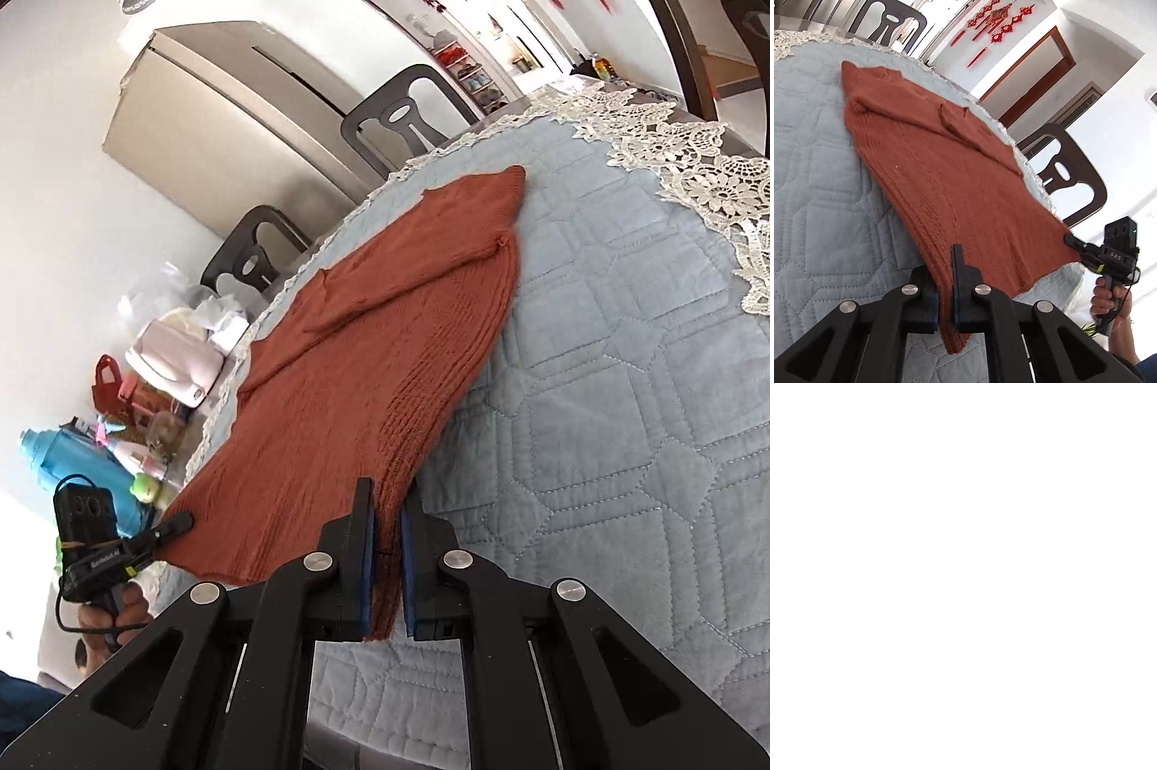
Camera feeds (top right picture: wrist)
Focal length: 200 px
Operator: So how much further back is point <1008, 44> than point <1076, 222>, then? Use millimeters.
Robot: Depth difference is 1380 millimetres.
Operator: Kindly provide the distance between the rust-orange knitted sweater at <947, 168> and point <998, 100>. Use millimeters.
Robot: approx 2929 millimetres
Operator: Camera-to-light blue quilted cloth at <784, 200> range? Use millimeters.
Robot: It's about 90 millimetres away.
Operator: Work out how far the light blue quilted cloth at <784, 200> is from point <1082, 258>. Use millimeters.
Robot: I get 430 millimetres.
